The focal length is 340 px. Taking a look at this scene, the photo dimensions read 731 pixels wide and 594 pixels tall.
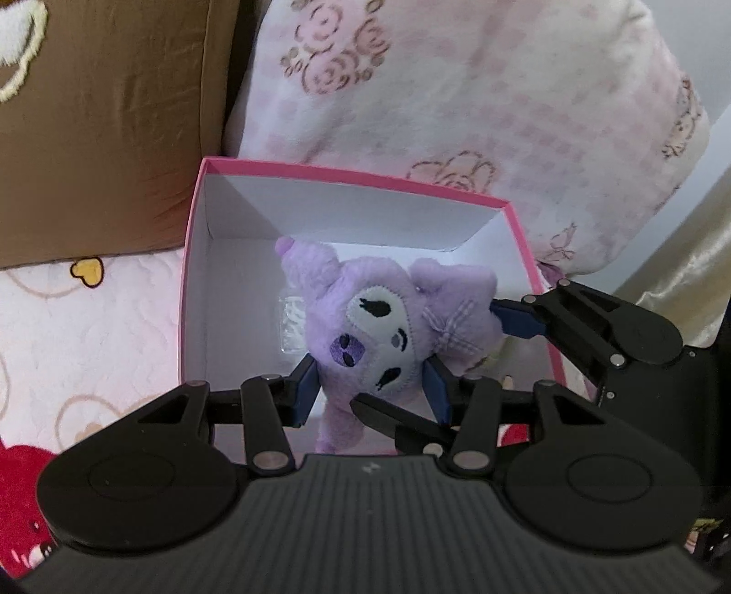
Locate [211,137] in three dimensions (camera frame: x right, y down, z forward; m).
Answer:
(-0.120, -0.110, 0.223)

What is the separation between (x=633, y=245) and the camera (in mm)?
680

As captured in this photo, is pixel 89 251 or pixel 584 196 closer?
pixel 89 251

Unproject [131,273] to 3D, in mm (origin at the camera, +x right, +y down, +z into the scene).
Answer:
(-215, -9, 255)

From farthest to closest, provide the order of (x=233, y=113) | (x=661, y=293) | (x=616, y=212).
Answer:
1. (x=661, y=293)
2. (x=616, y=212)
3. (x=233, y=113)

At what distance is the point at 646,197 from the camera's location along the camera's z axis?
35.4cm

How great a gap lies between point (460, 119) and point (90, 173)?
284 mm

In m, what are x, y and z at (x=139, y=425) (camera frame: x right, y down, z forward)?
(-0.054, 0.034, 0.061)

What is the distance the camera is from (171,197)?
223mm

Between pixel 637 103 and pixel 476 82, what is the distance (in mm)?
193

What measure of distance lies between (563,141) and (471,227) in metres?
0.14

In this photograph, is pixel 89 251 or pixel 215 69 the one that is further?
pixel 89 251

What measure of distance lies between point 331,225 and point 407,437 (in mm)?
239

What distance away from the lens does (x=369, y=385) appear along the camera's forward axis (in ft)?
0.46

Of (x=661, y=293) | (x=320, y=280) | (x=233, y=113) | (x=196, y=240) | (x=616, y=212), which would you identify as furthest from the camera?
(x=661, y=293)

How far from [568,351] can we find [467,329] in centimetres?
5.4

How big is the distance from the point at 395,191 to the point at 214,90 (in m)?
0.17

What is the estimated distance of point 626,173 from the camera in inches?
12.21

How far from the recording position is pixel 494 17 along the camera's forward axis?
0.557ft

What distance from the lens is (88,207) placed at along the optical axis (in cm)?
18.8

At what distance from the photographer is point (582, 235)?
0.40 metres

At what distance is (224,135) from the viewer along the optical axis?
0.26 meters
